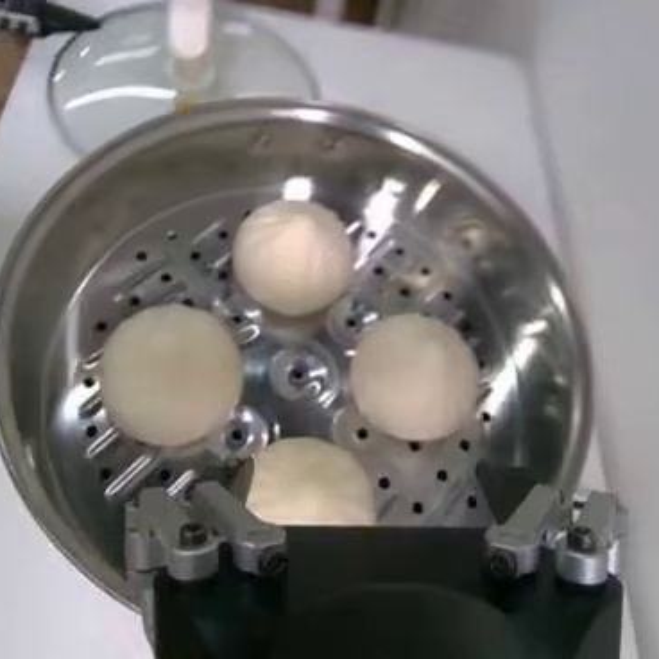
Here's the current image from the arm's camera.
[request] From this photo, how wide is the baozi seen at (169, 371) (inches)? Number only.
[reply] 2.9
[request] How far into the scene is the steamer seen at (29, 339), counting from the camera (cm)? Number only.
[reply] 29.2
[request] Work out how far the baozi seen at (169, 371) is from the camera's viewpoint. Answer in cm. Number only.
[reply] 29.4
